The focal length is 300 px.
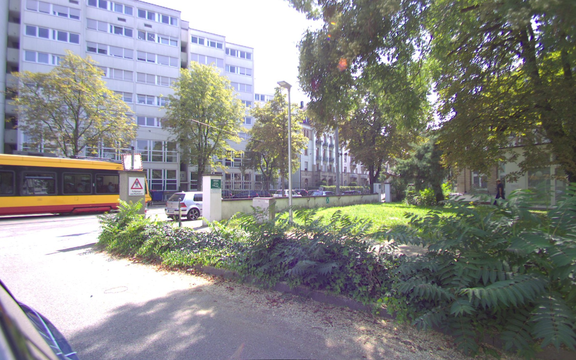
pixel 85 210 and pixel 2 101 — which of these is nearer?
pixel 85 210

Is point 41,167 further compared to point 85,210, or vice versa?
point 85,210

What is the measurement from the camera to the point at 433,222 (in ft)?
30.3

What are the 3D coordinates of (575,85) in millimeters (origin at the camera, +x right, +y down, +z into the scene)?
(8251, -2576, 8447)

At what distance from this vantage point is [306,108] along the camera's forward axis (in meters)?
6.65

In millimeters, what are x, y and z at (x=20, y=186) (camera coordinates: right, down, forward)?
(-14048, 403, 15988)

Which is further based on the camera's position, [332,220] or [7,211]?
[7,211]

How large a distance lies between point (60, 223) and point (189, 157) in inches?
929

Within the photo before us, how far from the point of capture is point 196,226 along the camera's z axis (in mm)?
10675

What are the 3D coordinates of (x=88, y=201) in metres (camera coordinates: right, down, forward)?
(-11.88, 1.34, 18.23)

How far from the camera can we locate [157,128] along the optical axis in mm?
39812

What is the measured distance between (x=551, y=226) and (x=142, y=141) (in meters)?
42.1

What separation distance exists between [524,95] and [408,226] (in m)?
5.95

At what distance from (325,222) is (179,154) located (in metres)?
31.3

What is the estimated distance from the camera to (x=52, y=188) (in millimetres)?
16780

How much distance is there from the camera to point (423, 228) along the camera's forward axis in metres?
8.09

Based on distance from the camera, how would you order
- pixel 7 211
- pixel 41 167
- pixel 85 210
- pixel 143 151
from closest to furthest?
1. pixel 7 211
2. pixel 41 167
3. pixel 85 210
4. pixel 143 151

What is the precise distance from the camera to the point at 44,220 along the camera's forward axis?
579 inches

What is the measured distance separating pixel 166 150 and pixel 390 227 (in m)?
37.1

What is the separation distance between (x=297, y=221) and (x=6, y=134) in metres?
37.7

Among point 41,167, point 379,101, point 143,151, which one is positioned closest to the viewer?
point 379,101

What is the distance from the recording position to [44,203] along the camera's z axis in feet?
54.1

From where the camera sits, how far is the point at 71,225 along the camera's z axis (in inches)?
513
